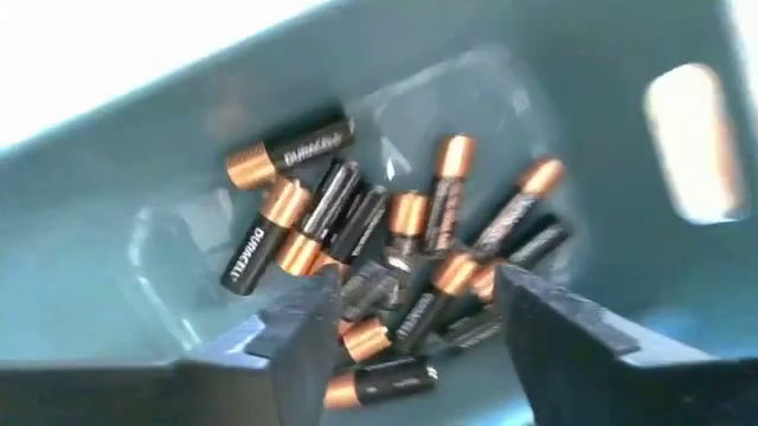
The 3D distance between the black-and-copper battery seen at x=288, y=199 and the teal bin seen at x=527, y=75 comes to 11.0 cm.
In reality, the black-and-copper battery seen at x=288, y=199 is 1.4 cm wide.
